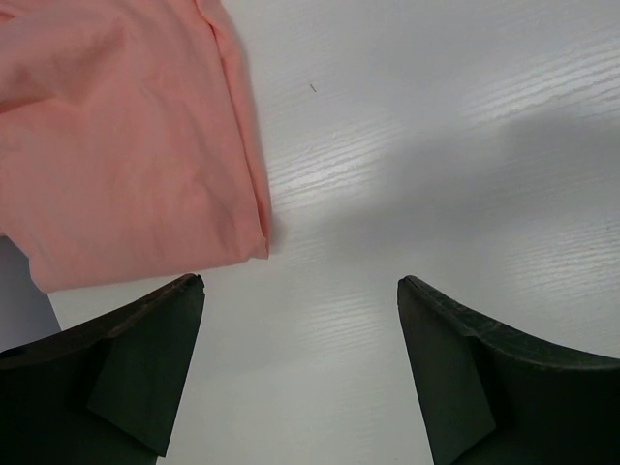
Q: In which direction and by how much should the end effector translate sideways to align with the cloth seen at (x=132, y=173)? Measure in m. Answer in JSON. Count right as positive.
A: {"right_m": -0.117}
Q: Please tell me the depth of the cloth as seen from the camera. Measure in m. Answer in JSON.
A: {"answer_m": 0.258}
